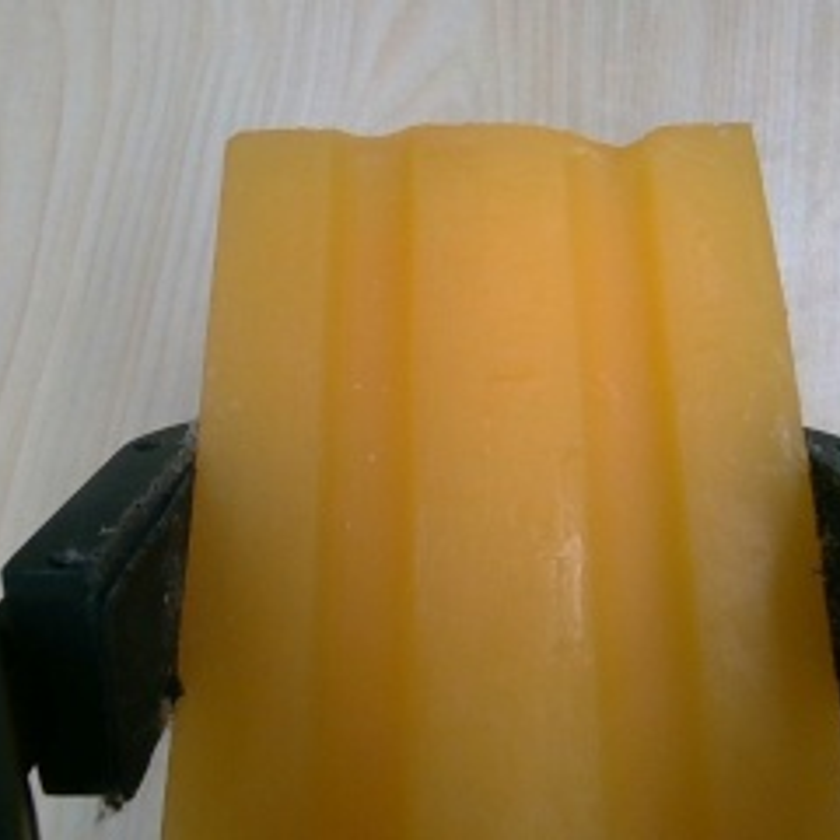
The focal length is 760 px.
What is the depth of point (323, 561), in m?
0.079
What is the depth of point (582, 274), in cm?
8.5
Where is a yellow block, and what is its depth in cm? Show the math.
Position in the image: (509, 656)
Opposite edges: (201, 483), (806, 483)
Apparent size = 806 - 201 = 605 px
True size ≈ 6.4 cm
Depth = focal length * true size / apparent size = 760 * 6.4 / 605 = 8.0 cm
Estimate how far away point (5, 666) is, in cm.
6.2
